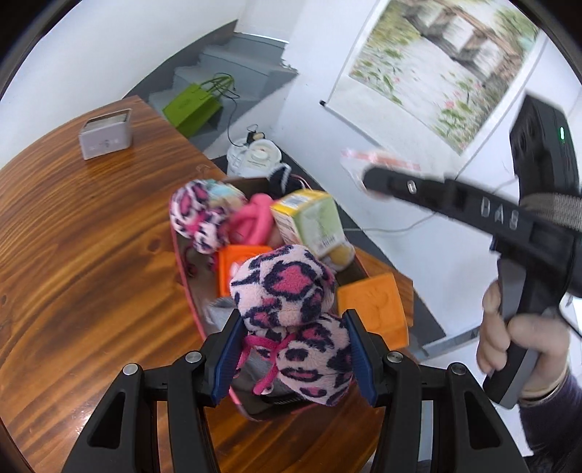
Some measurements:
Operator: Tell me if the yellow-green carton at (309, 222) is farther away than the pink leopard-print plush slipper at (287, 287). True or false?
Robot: True
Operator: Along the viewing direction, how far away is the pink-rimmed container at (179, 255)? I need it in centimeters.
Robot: Roughly 18.0 centimeters
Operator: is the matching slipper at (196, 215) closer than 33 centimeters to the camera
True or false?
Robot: True
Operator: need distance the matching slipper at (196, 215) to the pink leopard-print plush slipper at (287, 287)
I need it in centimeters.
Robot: Roughly 12.4 centimeters
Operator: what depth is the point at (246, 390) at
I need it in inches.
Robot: Roughly 6.3 inches
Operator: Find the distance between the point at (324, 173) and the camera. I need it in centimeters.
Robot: Roughly 123.1 centimeters
